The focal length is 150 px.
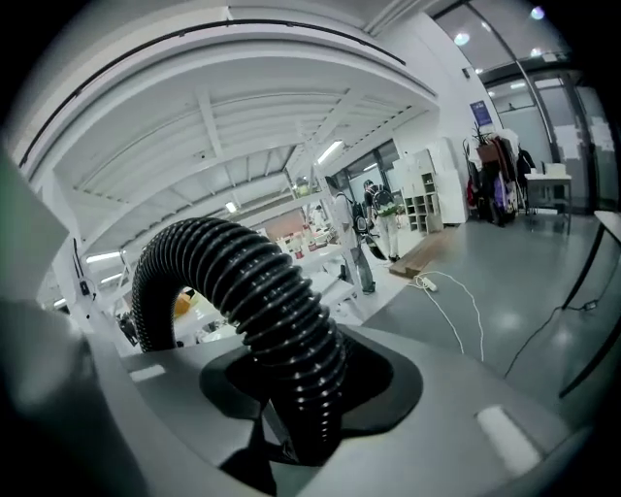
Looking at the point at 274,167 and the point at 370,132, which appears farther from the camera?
the point at 370,132

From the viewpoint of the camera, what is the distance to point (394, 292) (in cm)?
179.9

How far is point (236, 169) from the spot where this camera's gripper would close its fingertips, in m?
1.222

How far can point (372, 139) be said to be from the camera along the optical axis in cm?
340.7

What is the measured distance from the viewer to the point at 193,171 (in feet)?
2.157

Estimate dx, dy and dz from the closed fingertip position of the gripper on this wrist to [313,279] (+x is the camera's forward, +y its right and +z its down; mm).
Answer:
(1491, 40, 256)

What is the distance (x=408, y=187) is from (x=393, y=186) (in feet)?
4.276

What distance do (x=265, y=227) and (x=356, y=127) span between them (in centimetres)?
464.0

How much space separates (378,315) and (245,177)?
176.8 centimetres

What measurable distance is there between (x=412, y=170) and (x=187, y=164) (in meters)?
4.315

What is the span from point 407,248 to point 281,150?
2.892 meters

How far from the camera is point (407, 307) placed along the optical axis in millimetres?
1140

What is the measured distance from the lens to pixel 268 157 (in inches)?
39.65

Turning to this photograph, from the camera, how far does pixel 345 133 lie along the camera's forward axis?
295.4 centimetres

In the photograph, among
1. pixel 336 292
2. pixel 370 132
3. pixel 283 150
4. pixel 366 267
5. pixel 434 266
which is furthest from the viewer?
pixel 370 132

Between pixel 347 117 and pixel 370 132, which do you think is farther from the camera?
pixel 370 132

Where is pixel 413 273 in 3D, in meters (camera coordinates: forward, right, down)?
(1.768, 1.425, 0.304)

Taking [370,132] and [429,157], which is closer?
[429,157]

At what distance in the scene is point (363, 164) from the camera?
15.056 ft

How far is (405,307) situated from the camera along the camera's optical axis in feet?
3.772

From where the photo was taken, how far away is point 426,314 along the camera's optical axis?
96.9 cm

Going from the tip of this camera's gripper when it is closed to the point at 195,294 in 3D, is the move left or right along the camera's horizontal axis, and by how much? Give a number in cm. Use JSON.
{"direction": "left", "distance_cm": 107.0}

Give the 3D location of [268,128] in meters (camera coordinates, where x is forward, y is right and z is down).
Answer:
(1.895, -0.686, -1.979)

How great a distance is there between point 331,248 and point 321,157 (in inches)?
123.18

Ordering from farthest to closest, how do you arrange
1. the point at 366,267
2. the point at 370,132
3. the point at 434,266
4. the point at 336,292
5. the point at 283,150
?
the point at 370,132 > the point at 366,267 > the point at 434,266 > the point at 336,292 > the point at 283,150

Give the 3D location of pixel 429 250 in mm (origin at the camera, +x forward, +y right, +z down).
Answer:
(1965, 1898, -6)

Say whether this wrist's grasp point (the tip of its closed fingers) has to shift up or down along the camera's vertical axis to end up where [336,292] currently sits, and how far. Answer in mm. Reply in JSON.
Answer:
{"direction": "down", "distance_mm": 298}
